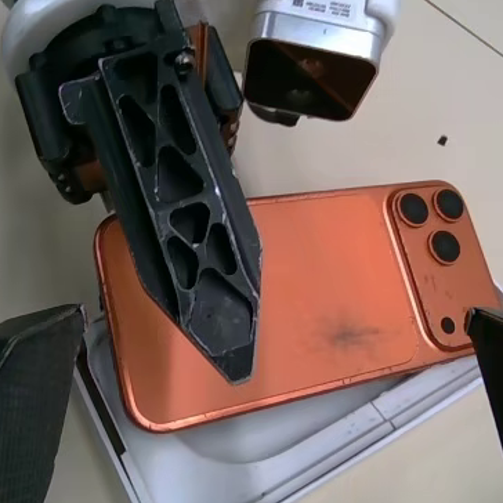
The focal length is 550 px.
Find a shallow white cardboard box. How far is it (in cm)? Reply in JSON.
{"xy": [201, 485], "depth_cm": 19.1}
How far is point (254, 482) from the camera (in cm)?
19.3
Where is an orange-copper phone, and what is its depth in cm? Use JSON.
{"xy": [376, 271], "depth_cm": 20.6}
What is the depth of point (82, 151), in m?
0.150
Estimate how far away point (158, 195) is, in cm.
11.8
